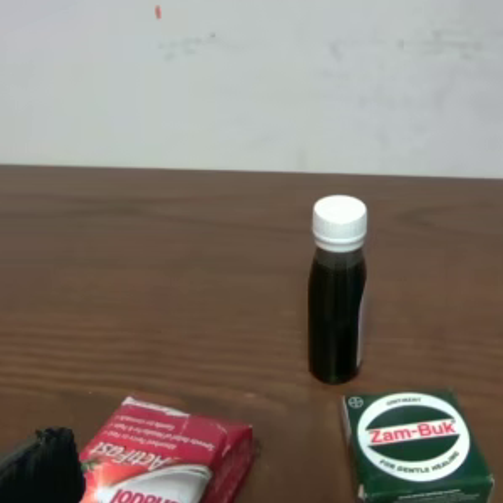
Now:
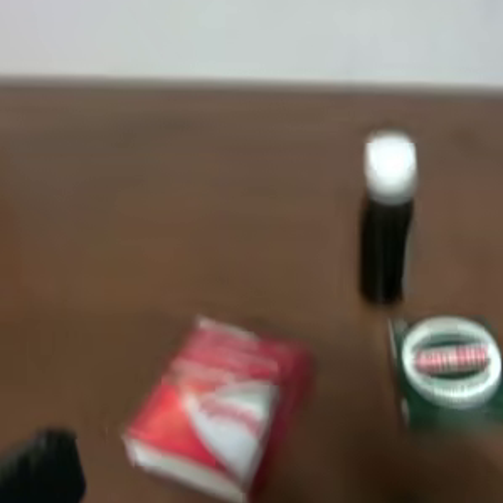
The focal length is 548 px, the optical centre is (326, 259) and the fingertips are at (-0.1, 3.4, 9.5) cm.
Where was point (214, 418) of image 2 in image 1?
out of view
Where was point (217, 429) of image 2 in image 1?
out of view
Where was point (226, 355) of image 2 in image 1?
[151, 436]
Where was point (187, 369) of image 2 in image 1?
[105, 454]
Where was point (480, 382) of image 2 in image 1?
[447, 462]
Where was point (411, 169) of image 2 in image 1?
[361, 220]
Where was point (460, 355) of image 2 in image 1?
[423, 432]
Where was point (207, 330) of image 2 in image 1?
[132, 408]
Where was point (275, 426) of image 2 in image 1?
out of view
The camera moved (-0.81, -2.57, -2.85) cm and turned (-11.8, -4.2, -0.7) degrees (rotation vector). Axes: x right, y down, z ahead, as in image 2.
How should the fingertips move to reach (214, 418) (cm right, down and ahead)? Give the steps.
Match in image 1: out of view, so can't triangulate
Depth by eye ≈ 28.0 cm
Right of the camera = (x - centre x) · depth / focal length = (214 - 326) · 28.0 / 548 = -5.7 cm
Down from the camera = (y - centre y) · depth / focal length = (418 - 259) · 28.0 / 548 = 8.1 cm
From the fingertips = (right, down, depth) - fingertips = (-5.7, 8.1, 28.0) - (-0.1, 3.4, 9.5) = (-5.6, 4.7, 18.5) cm
Between the fingers? no
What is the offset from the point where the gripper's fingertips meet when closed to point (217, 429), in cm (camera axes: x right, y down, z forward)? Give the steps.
Match in image 1: out of view, so can't triangulate
Depth by eye ≈ 27.5 cm
Right of the camera = (x - centre x) · depth / focal length = (217 - 326) · 27.5 / 548 = -5.5 cm
Down from the camera = (y - centre y) · depth / focal length = (429 - 259) · 27.5 / 548 = 8.5 cm
From the fingertips = (right, down, depth) - fingertips = (-5.5, 8.5, 27.5) - (-0.1, 3.4, 9.5) = (-5.4, 5.1, 18.0) cm
Between the fingers? no
